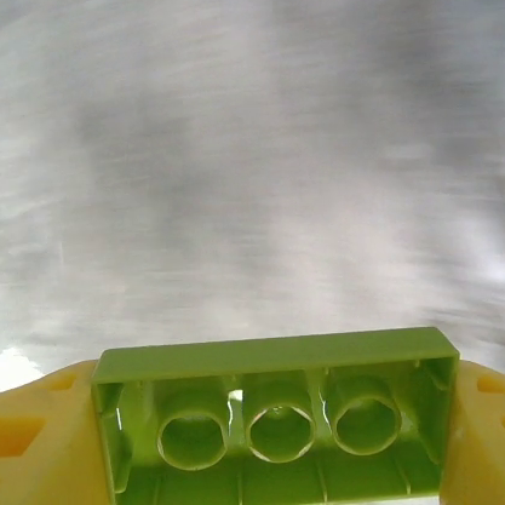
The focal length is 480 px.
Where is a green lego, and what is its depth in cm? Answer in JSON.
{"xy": [306, 419], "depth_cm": 7.8}
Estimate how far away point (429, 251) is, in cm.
16.8
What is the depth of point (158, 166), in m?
0.140
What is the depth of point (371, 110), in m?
0.154
